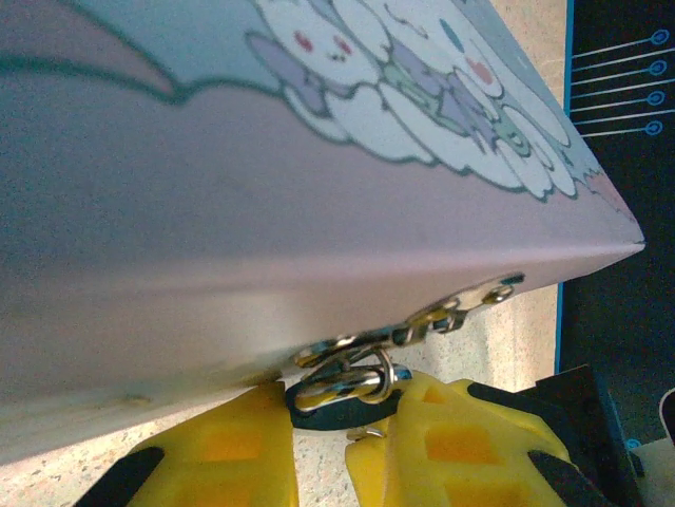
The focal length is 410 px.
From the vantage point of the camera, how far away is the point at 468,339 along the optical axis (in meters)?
0.356

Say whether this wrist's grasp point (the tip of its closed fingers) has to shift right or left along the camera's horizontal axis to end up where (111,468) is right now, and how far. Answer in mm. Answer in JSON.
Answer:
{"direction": "left", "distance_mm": 33}

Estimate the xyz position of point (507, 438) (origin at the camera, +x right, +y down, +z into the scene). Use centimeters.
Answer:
(2.8, 3.0, 6.7)

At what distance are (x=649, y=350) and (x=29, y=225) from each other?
68.6 cm

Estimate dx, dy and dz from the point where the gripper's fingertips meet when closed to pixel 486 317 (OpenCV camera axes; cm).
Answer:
(13.7, 2.5, 28.7)

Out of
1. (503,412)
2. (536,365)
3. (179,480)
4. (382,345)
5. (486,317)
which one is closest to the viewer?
(179,480)

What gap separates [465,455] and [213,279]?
0.060m

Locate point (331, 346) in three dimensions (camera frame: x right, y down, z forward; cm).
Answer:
(-0.1, 1.6, 7.1)

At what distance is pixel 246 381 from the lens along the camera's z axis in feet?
0.256

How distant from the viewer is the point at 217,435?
0.071 m

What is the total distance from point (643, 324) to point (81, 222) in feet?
2.217

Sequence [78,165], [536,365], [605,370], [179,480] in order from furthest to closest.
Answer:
[605,370], [536,365], [179,480], [78,165]

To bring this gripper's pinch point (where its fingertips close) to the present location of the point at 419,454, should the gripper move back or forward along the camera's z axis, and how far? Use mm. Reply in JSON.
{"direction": "back", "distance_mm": 30}

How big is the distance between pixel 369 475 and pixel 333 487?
14.1cm

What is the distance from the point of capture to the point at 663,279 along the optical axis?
524 millimetres

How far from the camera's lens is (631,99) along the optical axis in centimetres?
53.4

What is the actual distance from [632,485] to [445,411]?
0.321 ft

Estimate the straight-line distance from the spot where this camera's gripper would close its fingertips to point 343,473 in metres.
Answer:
0.175

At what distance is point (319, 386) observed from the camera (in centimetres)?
7.2

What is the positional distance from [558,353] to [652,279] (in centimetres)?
15.8

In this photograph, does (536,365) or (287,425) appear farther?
(536,365)

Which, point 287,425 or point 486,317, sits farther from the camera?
point 486,317

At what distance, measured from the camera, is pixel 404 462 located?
6.4 centimetres

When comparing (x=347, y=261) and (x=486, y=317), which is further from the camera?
(x=486, y=317)

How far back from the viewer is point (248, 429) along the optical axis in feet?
0.230

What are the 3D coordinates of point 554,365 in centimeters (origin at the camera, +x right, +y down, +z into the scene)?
(31.2, 16.2, 58.6)

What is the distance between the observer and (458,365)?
0.343 meters
